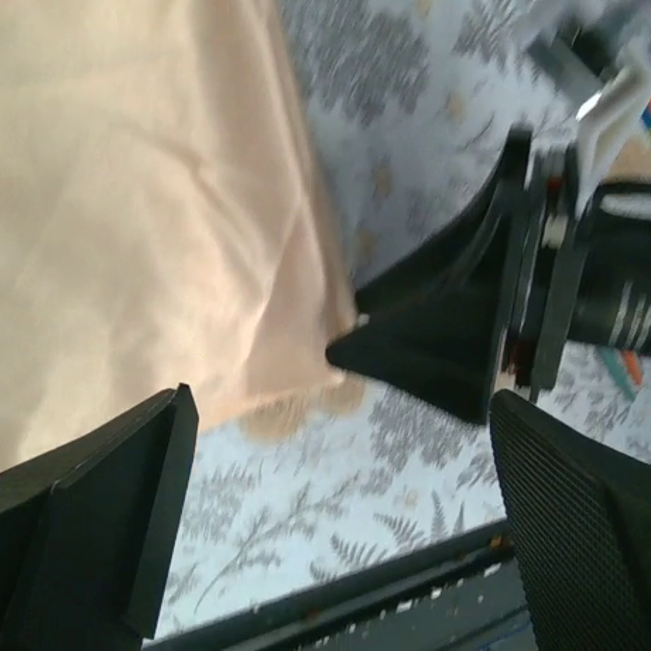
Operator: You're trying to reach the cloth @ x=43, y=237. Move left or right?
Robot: left
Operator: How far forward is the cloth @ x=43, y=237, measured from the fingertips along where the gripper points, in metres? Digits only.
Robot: 0.103
